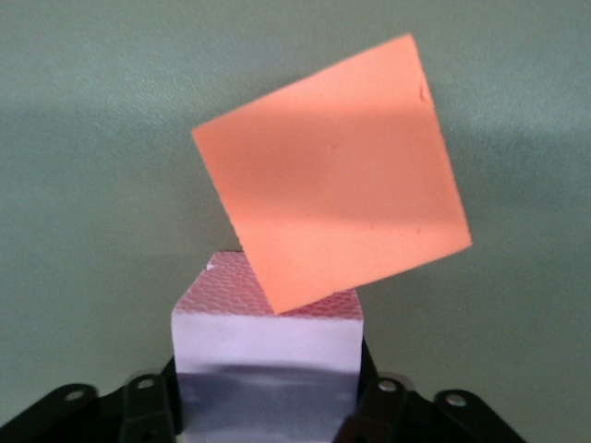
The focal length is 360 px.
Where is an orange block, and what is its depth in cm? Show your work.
Location: (331, 173)
Edge pixels: (233, 224), (441, 138)
Span in pixels = √((441 − 233)² + (224 − 138)²) = 225 px
Real span ≈ 5.9 cm
Distance from the camera = focal length × real span / span in pixels = 360 × 5.9 / 225 = 9.4 cm
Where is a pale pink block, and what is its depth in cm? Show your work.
Location: (268, 377)
Edge pixels: (174, 347), (360, 347)
Span in pixels = 360 − 174 = 186 px
Real span ≈ 5.8 cm
Distance from the camera = focal length × real span / span in pixels = 360 × 5.8 / 186 = 11.2 cm
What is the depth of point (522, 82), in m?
0.144
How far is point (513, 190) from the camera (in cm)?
15.6
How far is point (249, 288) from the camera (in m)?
0.129
